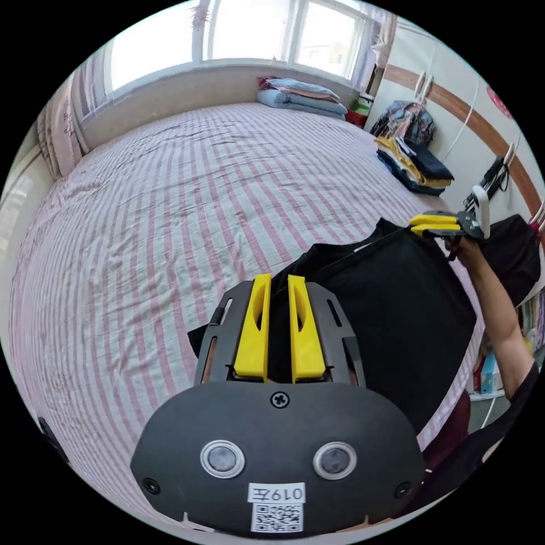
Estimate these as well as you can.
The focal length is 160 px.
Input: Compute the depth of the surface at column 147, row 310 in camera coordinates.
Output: 18.9 centimeters
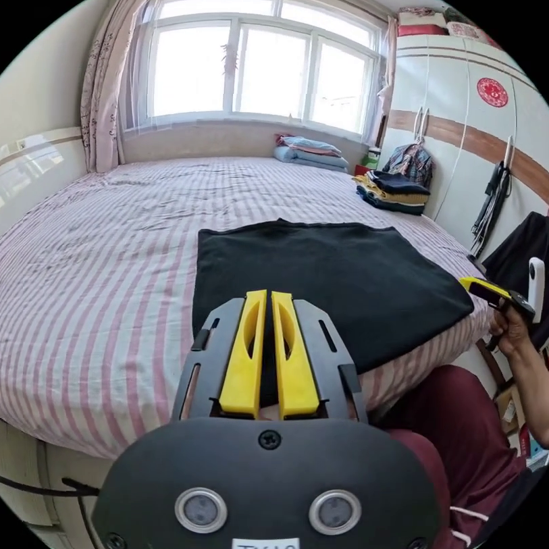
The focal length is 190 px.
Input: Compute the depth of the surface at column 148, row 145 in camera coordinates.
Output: 140.9 centimeters
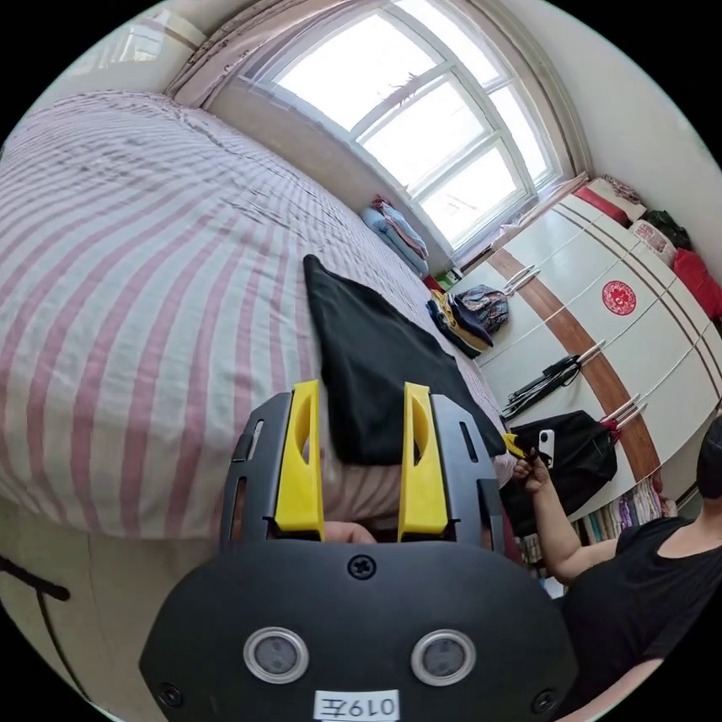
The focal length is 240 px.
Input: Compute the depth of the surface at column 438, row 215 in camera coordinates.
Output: 229.8 centimeters
